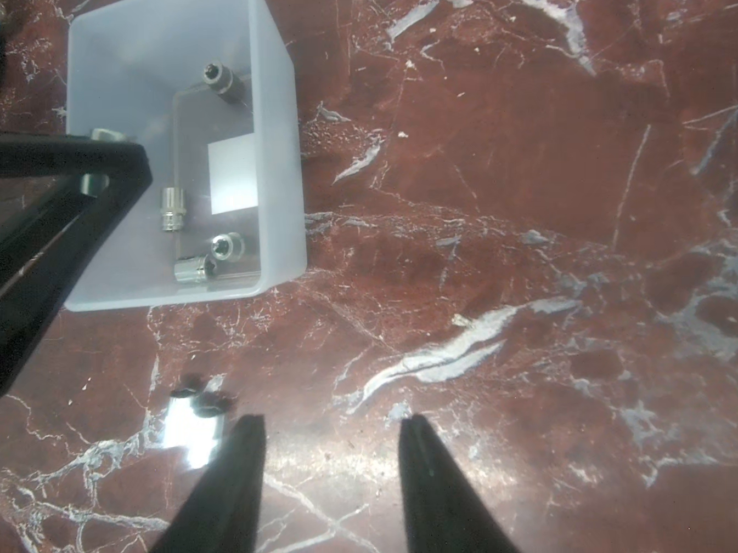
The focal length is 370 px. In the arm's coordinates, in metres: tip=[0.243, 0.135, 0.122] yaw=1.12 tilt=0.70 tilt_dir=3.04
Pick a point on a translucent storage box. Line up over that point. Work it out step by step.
Translucent storage box: at (190, 32)
Spot straight below the gripper: (388, 362)
Gap right in the image ≈ -0.101 m
Gap up in the image ≈ 0.170 m
Image right, in the arm's axes = (cos(yaw), sin(yaw)) = (cos(1.12), sin(1.12)) = (0.436, 0.900)
Image up, in the arm's axes = (-sin(yaw), cos(yaw)) = (-0.900, 0.436)
Move = gap right × image right + gap up × image up = -0.101 × (0.436, 0.900) + 0.170 × (-0.900, 0.436) = (-0.197, -0.017) m
Target = tip + move = (0.243, 0.135) + (-0.197, -0.017) = (0.046, 0.118) m
Length of the move = √((-0.197)² + (-0.017)²) = 0.198 m
Lined up already (within 0.02 m)? 0.198 ≥ 0.02, so no
